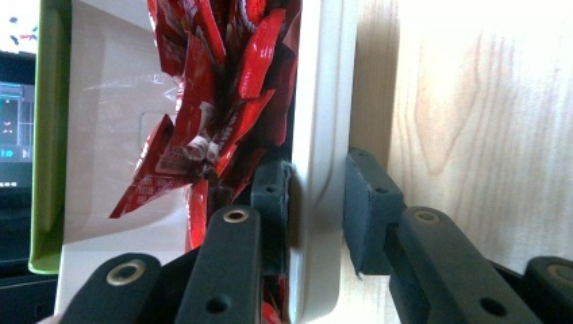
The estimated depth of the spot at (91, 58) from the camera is 16.4cm.
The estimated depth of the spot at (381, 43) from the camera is 13.2cm.
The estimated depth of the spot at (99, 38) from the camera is 16.5cm.
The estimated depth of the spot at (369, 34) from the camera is 13.8cm.
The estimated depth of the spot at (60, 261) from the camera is 14.8cm.
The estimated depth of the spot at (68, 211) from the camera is 15.9cm.
